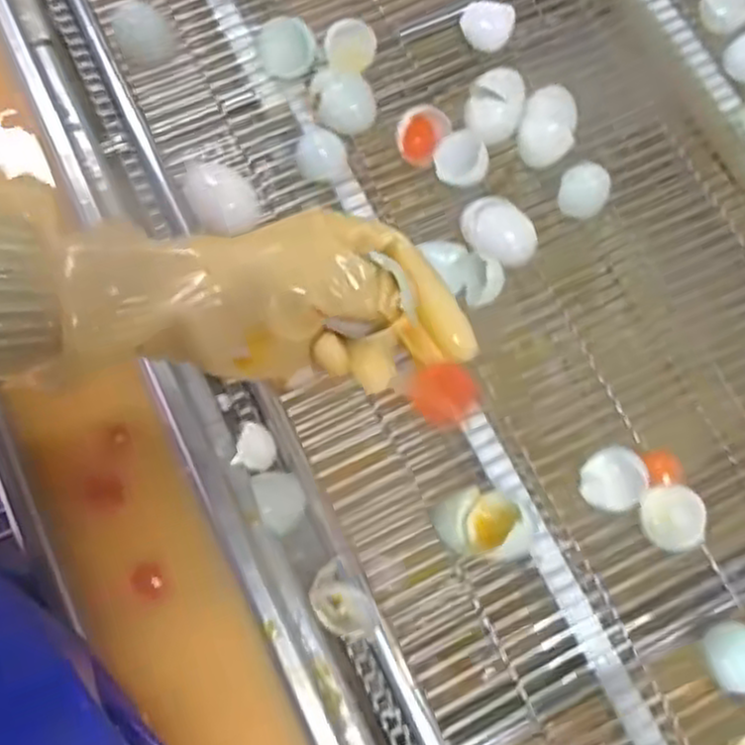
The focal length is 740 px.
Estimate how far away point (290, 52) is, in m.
0.595
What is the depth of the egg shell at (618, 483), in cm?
52.1
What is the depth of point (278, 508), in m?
0.477
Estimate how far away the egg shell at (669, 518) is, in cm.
51.0
